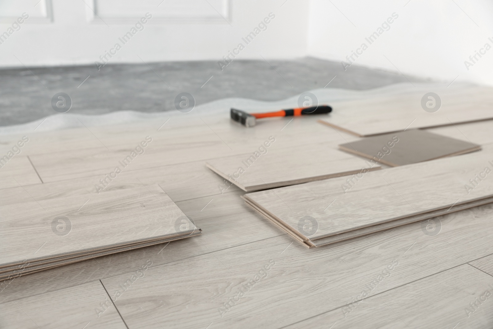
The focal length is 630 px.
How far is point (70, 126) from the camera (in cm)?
173.8
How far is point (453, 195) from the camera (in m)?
1.31
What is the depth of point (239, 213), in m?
1.27
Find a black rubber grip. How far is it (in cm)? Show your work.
Pixel: (317, 110)
Edges: (301, 111), (332, 108)
Size in pixels = √((332 − 301)² + (111 − 108)²) = 31 px
Physical size ≈ 9.5 cm
Distance = focal length × physical size / size in pixels = 630 × 9.5 / 31 = 193.1 cm
